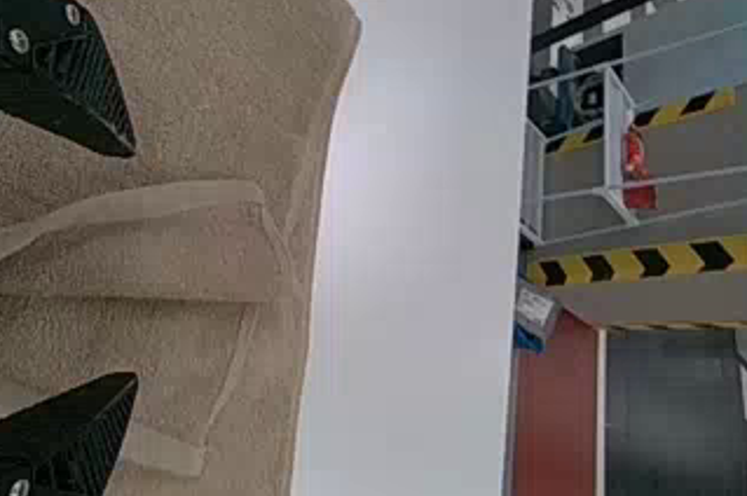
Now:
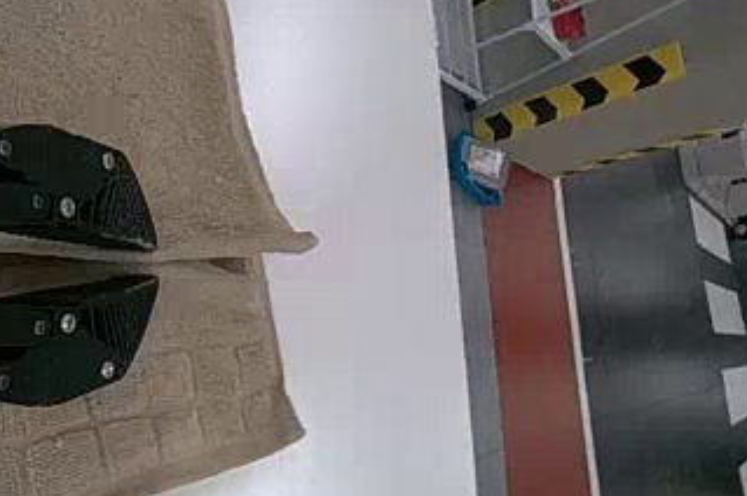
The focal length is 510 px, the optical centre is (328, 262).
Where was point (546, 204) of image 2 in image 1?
[588, 354]
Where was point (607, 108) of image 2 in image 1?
[667, 281]
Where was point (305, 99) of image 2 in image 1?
[380, 355]
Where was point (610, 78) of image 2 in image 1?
[674, 253]
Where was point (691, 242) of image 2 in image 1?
[739, 416]
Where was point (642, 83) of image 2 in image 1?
[708, 266]
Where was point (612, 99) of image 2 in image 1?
[673, 274]
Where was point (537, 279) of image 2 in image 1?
[566, 433]
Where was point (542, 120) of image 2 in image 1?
[597, 278]
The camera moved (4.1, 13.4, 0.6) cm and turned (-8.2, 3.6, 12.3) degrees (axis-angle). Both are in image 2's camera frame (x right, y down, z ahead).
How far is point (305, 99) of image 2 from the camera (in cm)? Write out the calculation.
Same point in image 1: (380, 355)
Lens distortion: small
With the camera's turn undone = (380, 355) rotated by (8.2, -3.6, -12.3) degrees = (358, 272)
Disparity in y = 272 - 99 = 173 px
Pixels from centre = 272 - 262 = 10 px
Depth = (focal length * move down - pixels from centre * move ahead) / disparity = (510 * 13.4 - 10 * 0.6) / 173 = (6834 - 6) / 173 = 6828 / 173 = 39.5 cm
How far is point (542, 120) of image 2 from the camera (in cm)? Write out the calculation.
Same point in image 1: (597, 278)
Lens distortion: small
With the camera's turn undone = (597, 278) rotated by (8.2, -3.6, -12.3) degrees = (550, 152)
Disparity in y = 152 - 120 = 32 px
Pixels from centre = 152 - 262 = -110 px
Depth = (focal length * move down - pixels from centre * move ahead) / disparity = (510 * 13.4 - (-110) * 0.6) / 32 = (6834 - (-66)) / 32 = 6900 / 32 = 215.6 cm
